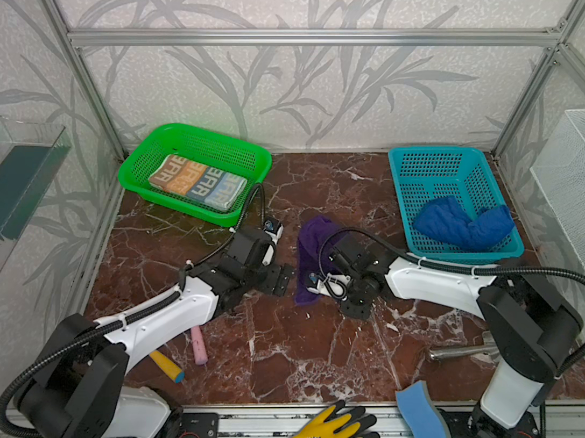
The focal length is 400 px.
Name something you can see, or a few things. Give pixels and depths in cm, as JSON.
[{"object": "blue sponge", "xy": [427, 424], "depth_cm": 71.9}, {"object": "purple pink toy rake", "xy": [201, 357], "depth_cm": 83.2}]
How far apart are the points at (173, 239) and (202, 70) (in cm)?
45.6
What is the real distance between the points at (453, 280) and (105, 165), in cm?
105.3
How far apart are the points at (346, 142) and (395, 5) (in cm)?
44.2
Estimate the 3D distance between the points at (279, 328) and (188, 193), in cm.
44.9
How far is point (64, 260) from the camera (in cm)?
100.0
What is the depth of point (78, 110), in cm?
105.3
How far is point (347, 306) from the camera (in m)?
0.821
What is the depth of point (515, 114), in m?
1.153
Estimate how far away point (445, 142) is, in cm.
127.0
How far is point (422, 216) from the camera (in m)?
1.071
